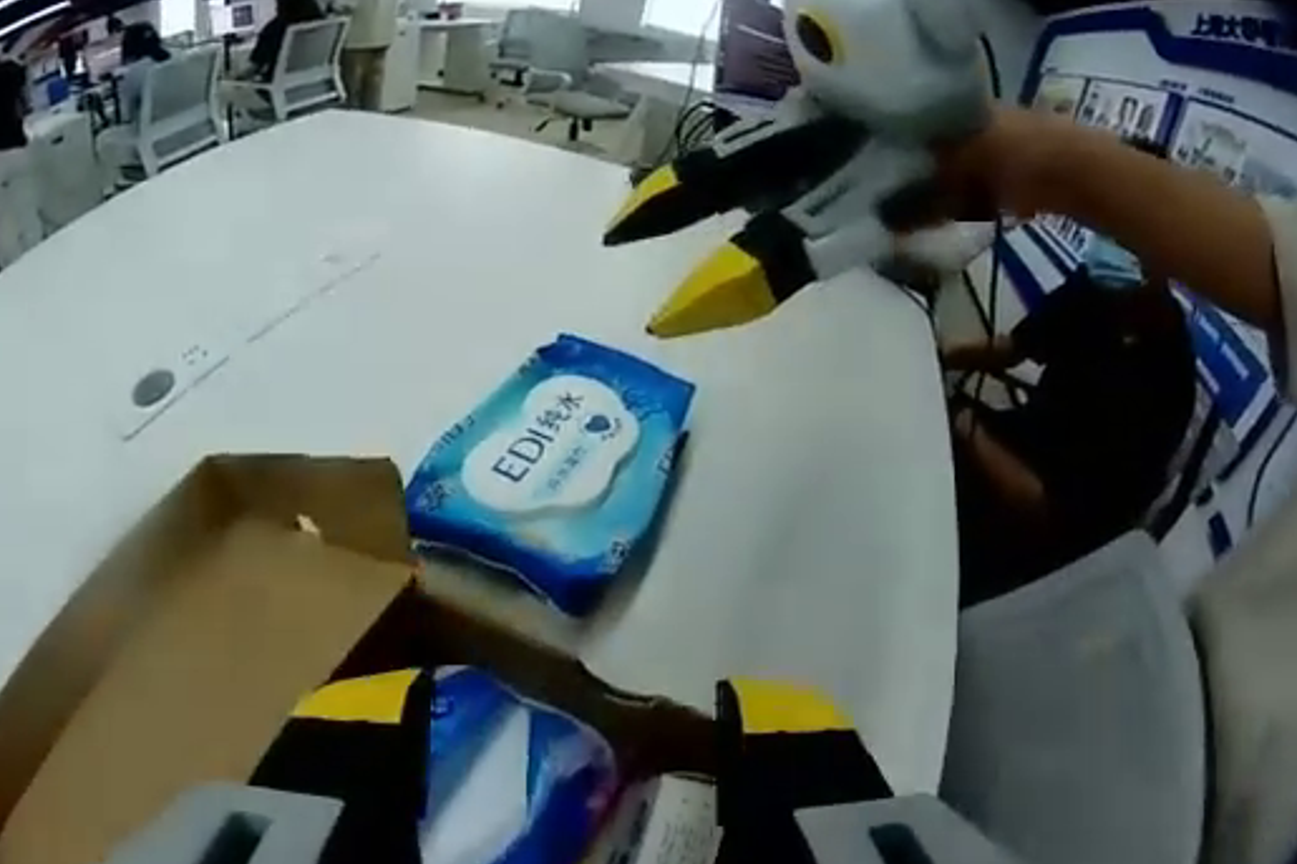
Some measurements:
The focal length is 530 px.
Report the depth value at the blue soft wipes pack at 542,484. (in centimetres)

26.0 centimetres.

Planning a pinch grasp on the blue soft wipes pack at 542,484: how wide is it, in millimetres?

115 millimetres.

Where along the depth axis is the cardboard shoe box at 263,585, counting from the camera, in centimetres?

18.9 centimetres.

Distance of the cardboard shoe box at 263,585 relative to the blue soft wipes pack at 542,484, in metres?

0.141 metres.

